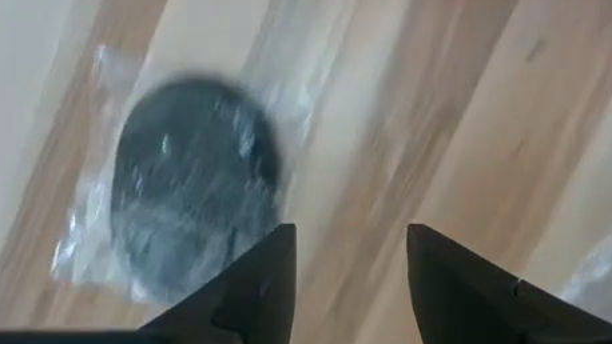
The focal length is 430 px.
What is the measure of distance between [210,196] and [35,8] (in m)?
0.12

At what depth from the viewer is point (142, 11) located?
18.7 centimetres

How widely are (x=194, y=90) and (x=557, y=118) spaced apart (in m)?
0.14

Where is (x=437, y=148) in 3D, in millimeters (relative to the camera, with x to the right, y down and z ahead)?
(50, -9, 162)

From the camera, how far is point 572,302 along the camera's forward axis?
153mm

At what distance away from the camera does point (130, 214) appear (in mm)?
189

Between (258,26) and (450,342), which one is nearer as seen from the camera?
(450,342)

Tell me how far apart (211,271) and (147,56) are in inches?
3.78

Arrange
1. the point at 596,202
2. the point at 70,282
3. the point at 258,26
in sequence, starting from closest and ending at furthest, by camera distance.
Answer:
the point at 596,202, the point at 258,26, the point at 70,282

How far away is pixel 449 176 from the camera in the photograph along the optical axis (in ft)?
0.53

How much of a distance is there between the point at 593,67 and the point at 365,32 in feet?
0.27

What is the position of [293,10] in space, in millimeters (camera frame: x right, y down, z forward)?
(-5, -65, 172)

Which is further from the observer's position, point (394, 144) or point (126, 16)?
point (126, 16)

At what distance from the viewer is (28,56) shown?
0.20 meters

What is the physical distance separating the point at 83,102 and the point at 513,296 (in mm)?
192

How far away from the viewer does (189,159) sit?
0.582 ft

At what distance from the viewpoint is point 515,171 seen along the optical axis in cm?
15.6

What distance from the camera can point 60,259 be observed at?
0.664 feet

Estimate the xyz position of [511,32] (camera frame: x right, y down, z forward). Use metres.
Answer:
(0.075, -0.051, 0.154)

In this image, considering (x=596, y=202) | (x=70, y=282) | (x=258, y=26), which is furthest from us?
(x=70, y=282)

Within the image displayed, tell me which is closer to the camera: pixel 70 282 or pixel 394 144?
pixel 394 144

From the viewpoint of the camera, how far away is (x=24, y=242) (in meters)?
0.21

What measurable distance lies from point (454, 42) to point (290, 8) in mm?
65
